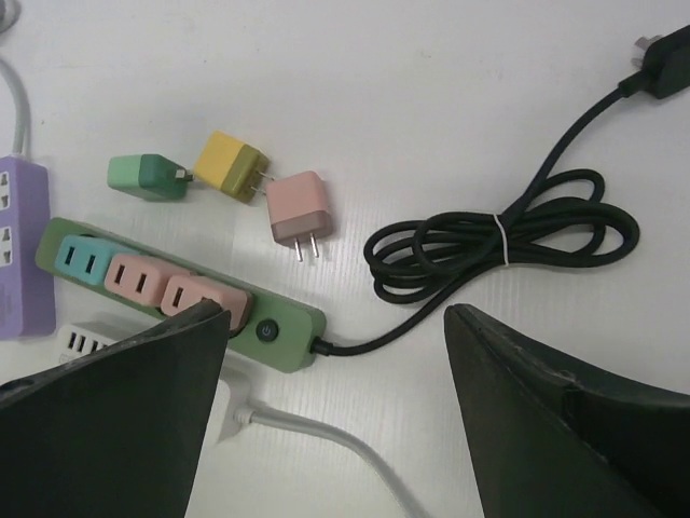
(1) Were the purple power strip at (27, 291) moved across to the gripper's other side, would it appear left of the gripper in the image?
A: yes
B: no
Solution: B
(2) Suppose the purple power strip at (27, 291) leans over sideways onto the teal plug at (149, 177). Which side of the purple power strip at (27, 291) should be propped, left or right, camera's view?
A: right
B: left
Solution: A
